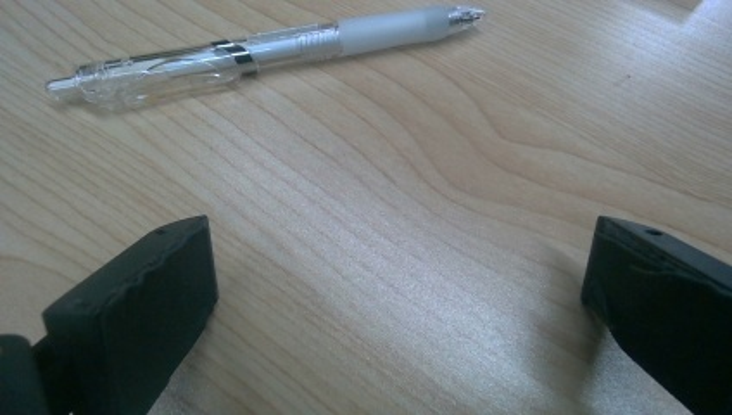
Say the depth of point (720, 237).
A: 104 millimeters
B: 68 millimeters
A

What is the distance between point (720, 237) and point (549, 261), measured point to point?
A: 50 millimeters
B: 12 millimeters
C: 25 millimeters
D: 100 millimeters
A

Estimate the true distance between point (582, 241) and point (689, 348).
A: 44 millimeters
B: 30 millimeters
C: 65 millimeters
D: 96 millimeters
A

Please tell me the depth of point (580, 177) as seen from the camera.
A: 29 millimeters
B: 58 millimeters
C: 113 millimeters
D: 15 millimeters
C

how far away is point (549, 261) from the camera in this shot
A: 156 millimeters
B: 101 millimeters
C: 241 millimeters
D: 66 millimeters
B

